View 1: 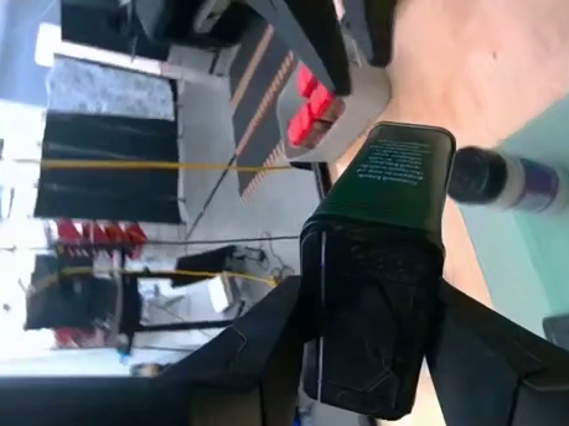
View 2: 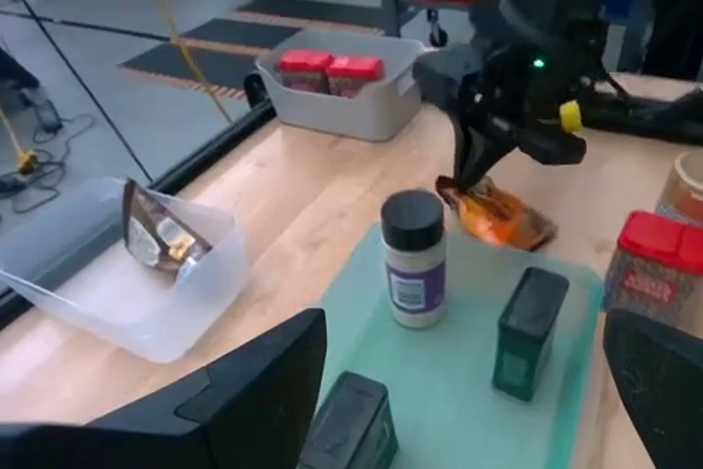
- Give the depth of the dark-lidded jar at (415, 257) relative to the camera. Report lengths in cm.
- 32 centimetres
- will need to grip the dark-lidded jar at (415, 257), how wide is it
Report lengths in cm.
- 4 centimetres
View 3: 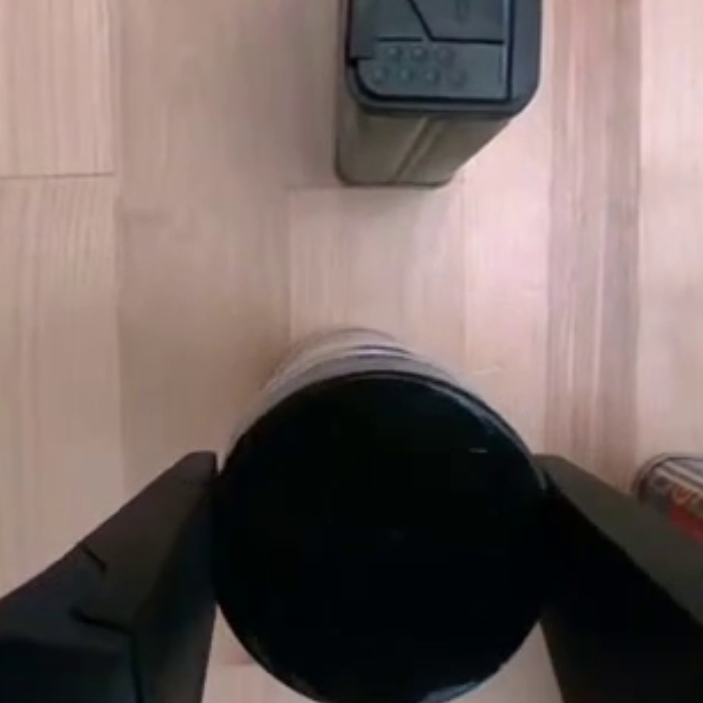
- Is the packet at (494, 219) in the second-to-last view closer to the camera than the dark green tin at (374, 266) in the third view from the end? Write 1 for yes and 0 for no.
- 0
